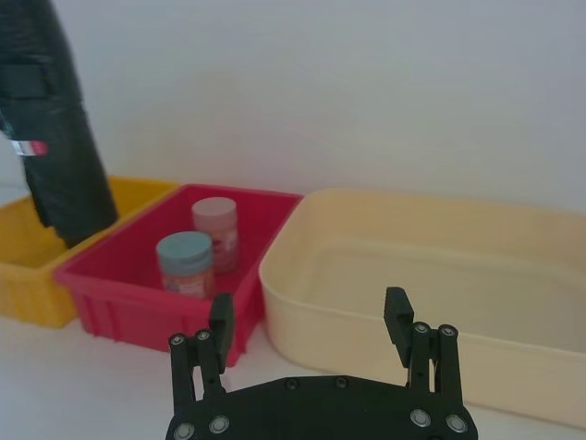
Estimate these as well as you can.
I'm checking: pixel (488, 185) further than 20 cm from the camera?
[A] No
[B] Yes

[B] Yes

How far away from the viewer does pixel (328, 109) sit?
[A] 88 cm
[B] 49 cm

[B] 49 cm

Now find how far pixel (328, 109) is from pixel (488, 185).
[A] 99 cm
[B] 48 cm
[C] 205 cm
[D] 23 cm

[D] 23 cm

